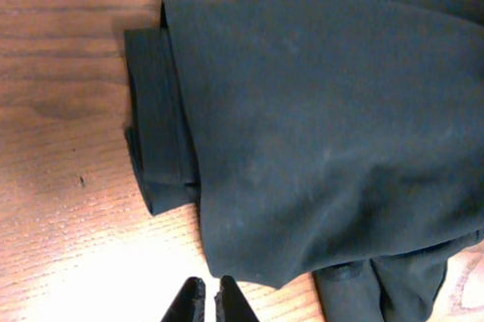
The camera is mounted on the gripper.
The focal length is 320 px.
Quick check: fingertips to the black garment at pixel column 342, row 105, along the approach axis, how far? In m, please. Use a full sentence.
The remaining forward travel before the fingers are even with the black garment at pixel column 342, row 105 is 0.145 m.

Side offset from my fingertips to the black garment at pixel column 342, row 105? In m, please. Use a full sentence.
The horizontal offset in the image from the tool tip to the black garment at pixel column 342, row 105 is 0.093 m to the right.

How far vertically does the black garment at pixel column 342, row 105 sit from the gripper's forward line, in the gripper's own frame? In m, please. Use a full sentence.
In the gripper's frame, the black garment at pixel column 342, row 105 sits relative to its pointing line, up or down, at 0.021 m up.

